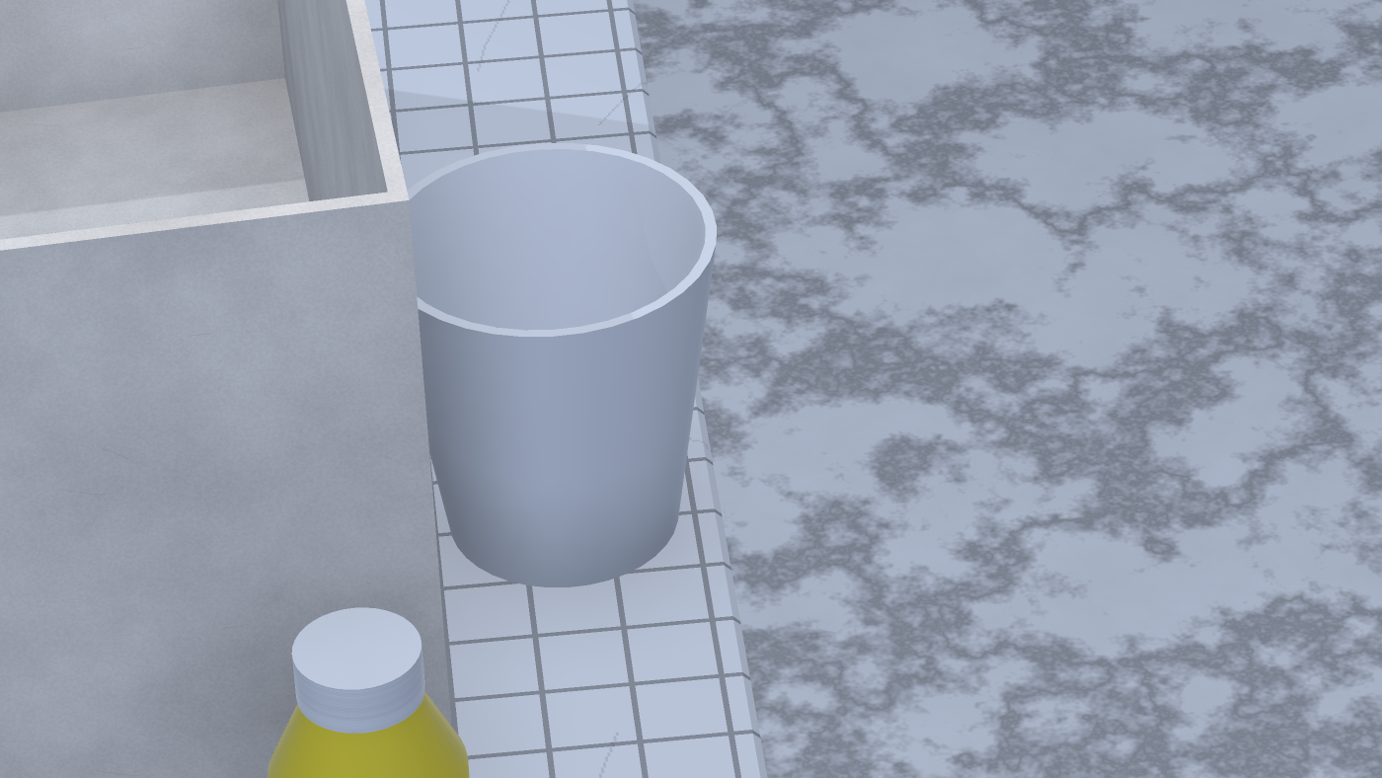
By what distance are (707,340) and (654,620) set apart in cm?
153.1

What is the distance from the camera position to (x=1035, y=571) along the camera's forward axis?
274.2 centimetres

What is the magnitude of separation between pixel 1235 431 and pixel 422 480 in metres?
1.662

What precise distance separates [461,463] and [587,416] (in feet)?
0.143

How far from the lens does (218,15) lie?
1592mm

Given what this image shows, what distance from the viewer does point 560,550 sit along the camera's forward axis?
4.574ft

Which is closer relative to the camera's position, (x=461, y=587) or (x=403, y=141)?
(x=461, y=587)

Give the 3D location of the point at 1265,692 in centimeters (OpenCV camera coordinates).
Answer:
(29.3, 15.5, 265.5)

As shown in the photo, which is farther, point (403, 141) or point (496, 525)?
point (403, 141)

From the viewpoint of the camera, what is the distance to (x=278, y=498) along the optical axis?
1.207 metres

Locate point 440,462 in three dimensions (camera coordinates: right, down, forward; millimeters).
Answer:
(-67, 20, 1395)

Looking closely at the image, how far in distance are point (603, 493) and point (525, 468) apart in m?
0.023

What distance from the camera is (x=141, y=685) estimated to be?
1.233 meters

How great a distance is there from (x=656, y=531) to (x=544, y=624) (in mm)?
42

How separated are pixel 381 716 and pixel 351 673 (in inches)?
0.47

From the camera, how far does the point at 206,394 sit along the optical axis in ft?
3.894

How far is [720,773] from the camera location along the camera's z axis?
4.396 ft

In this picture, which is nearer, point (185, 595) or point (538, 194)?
point (185, 595)

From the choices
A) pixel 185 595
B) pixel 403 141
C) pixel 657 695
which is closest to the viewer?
pixel 185 595

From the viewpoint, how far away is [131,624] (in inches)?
48.10

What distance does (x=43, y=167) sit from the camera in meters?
1.573

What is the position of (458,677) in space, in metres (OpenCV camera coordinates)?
(-0.062, 0.076, 1.375)

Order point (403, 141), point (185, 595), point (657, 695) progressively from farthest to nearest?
point (403, 141) → point (657, 695) → point (185, 595)
